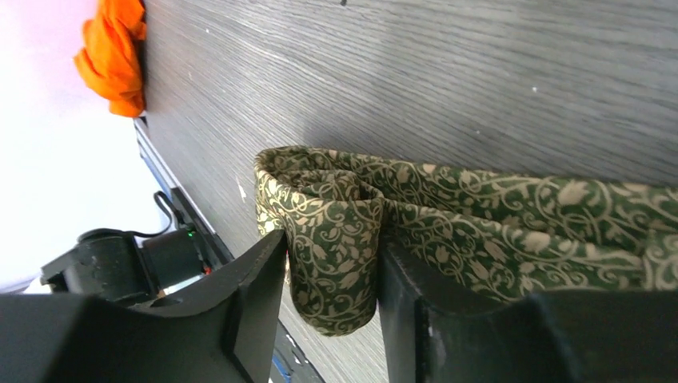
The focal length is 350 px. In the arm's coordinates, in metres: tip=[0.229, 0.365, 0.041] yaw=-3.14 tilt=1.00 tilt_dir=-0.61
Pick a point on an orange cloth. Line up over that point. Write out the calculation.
Orange cloth: at (106, 63)
Spot straight below the gripper: (375, 219)
Gap right in the picture ≈ -0.387 m
Gap up in the picture ≈ 0.072 m
Picture right, in the arm's axes = (cos(yaw), sin(yaw)) = (cos(-3.14), sin(-3.14)) = (-1.000, -0.002)
Picture up, in the arm's axes = (-sin(yaw), cos(yaw)) = (0.002, -1.000)
Move = gap right * picture right + gap up * picture up = -0.387 * (-1.000, -0.002) + 0.072 * (0.002, -1.000) = (0.387, -0.071) m
Goal = tip + move = (0.229, 0.365) + (0.387, -0.071) = (0.616, 0.294) m
Distance to move = sqrt(0.387^2 + (-0.071)^2) = 0.393 m
Lined up before moving (within 0.02 m)? 0.393 >= 0.02, so no
